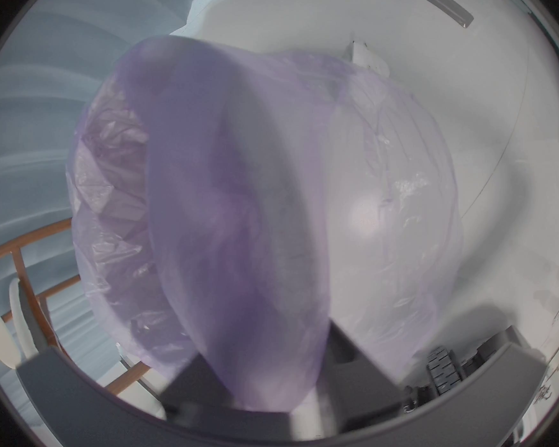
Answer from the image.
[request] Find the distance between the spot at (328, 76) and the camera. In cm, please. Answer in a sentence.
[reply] That's 20.9 centimeters.
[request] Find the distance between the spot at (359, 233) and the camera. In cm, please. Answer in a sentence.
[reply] That's 25.2 centimeters.
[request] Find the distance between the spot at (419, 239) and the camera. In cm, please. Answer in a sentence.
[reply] That's 20.9 centimeters.
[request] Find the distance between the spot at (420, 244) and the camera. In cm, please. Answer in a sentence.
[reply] That's 21.0 centimeters.
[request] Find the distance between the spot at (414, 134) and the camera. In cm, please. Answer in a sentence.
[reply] That's 18.0 centimeters.
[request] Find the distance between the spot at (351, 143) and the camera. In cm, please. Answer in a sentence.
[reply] That's 19.2 centimeters.
